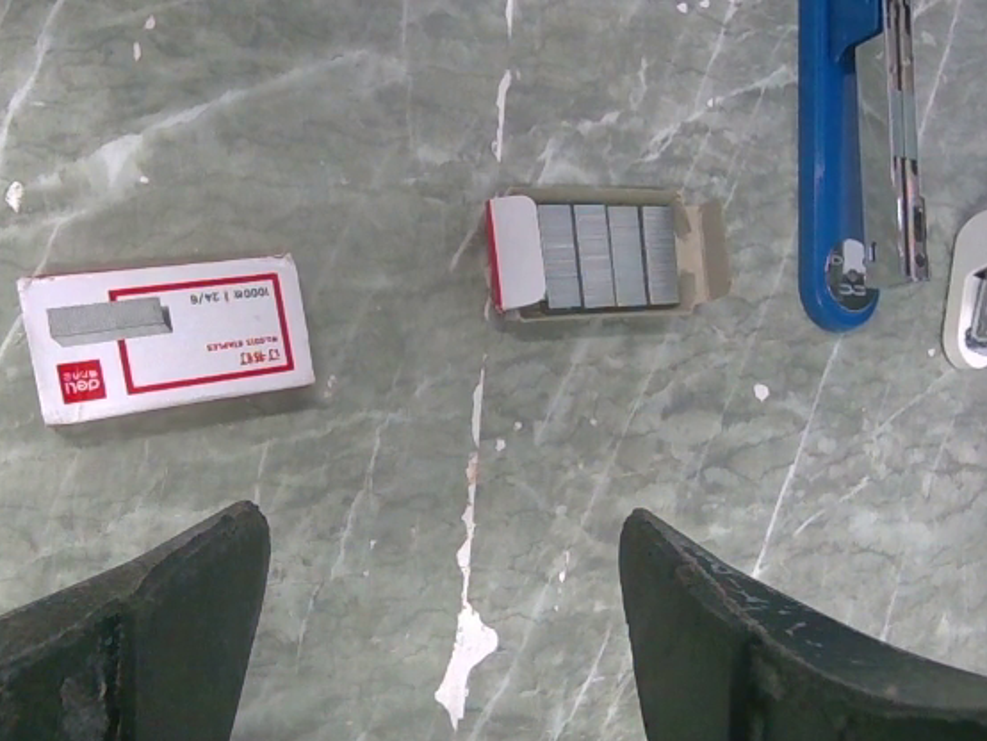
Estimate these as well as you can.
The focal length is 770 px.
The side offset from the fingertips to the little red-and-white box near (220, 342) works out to 0.061 meters to the left.
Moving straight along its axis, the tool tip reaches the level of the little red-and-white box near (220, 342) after 0.066 meters.
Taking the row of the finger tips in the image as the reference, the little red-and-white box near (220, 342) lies above it.
